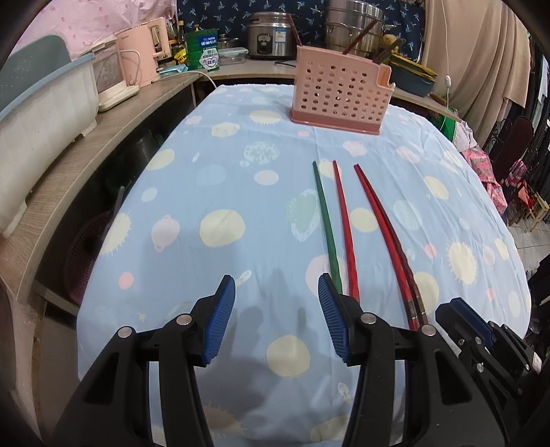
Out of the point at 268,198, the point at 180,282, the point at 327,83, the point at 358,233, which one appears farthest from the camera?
the point at 327,83

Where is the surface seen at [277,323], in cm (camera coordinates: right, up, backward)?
(0.2, -8.0, -15.5)

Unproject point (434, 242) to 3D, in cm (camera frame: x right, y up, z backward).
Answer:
(19.6, -2.5, -20.7)

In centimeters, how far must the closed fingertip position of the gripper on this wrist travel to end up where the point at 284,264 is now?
5.8

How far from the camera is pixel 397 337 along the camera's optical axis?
0.209ft

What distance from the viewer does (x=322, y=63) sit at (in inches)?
10.30

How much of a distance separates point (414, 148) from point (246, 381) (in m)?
0.454

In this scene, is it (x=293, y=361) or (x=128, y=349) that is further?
(x=293, y=361)

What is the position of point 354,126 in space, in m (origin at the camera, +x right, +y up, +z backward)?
(0.149, 0.183, -0.351)

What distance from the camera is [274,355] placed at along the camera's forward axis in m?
0.139

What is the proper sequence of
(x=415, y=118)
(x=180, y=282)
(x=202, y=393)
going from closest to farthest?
1. (x=202, y=393)
2. (x=180, y=282)
3. (x=415, y=118)

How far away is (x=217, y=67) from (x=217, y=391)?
0.889m

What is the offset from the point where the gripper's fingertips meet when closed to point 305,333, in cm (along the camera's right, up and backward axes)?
(2.4, -5.3, -2.0)

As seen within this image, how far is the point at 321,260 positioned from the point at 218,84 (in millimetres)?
710

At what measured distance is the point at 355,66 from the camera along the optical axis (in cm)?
25.6

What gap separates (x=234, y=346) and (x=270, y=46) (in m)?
1.026

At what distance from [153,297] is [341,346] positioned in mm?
164

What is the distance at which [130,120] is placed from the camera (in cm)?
29.6

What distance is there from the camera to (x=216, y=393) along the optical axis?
116mm

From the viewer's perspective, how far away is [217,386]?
0.120 m

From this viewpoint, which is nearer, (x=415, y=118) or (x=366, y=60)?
(x=366, y=60)

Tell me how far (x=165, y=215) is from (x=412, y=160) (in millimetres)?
392

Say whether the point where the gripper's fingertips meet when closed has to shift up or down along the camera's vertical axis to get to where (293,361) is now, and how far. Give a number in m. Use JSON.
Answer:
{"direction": "down", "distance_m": 0.071}

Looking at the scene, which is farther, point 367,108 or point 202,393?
point 367,108

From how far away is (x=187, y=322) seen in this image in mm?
73

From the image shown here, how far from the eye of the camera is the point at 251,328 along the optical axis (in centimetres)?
15.2

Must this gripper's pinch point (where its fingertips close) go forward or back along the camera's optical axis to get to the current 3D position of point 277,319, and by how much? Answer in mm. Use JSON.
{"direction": "forward", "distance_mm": 27}
